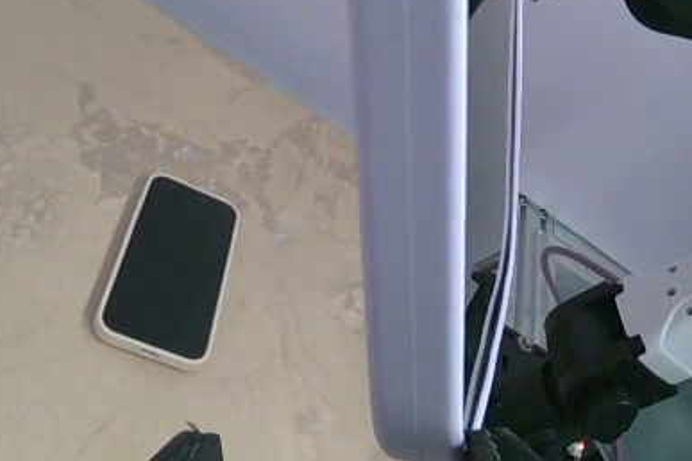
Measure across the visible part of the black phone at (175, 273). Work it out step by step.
True size ≈ 7.4 cm
Edge pixels: (118, 252), (222, 290)
Size in the image = √((222 - 118)² + (290 - 252)²) = 111 px
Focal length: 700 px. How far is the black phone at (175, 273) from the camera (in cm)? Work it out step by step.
Depth = focal length · true size / size in the image = 700 · 7.4 / 111 = 46.7 cm
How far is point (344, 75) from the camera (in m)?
0.751
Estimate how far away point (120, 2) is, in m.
0.654
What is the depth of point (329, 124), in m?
0.711
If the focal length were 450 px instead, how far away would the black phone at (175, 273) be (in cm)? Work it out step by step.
Depth = focal length · true size / size in the image = 450 · 7.4 / 111 = 30.0 cm
